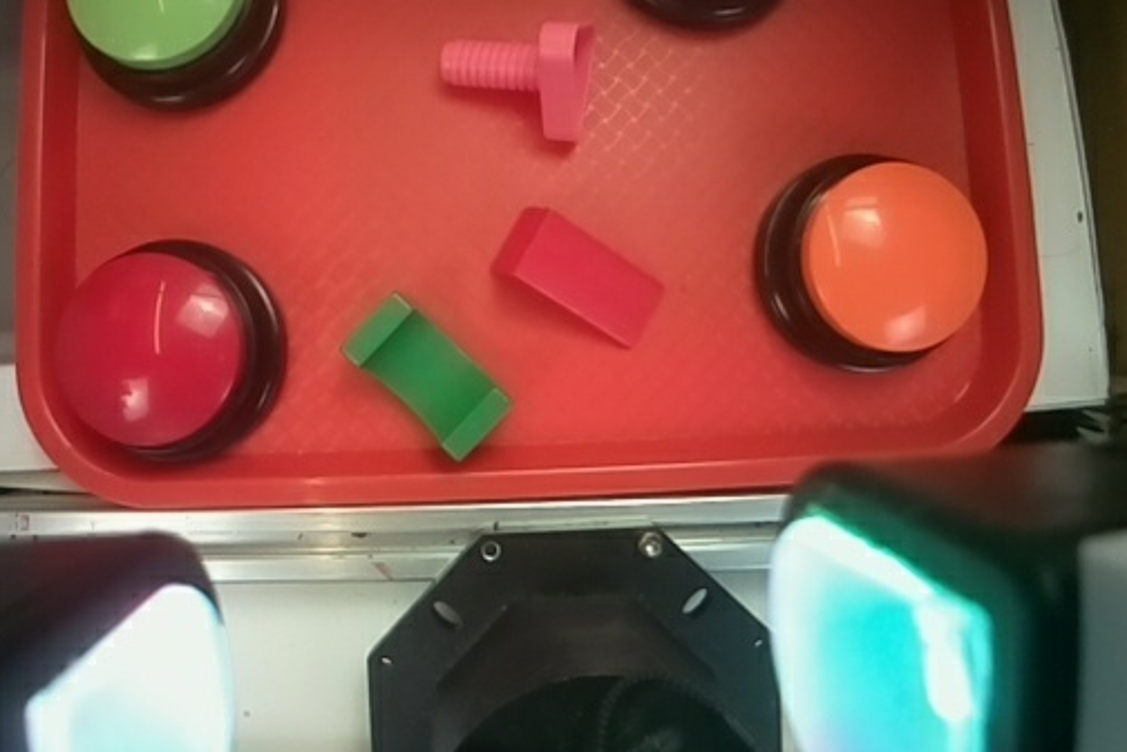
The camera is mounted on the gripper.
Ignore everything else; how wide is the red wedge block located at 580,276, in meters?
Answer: That'd be about 0.031 meters.
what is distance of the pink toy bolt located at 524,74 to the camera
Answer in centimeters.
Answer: 28.6 centimeters.
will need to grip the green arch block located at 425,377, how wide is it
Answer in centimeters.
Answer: 3.0 centimeters
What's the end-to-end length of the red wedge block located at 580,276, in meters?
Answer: Around 0.063 meters, longest side.
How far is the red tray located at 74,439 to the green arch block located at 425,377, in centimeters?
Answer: The distance is about 14.3 centimeters.
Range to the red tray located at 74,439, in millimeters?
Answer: The red tray located at 74,439 sits about 286 millimeters away.
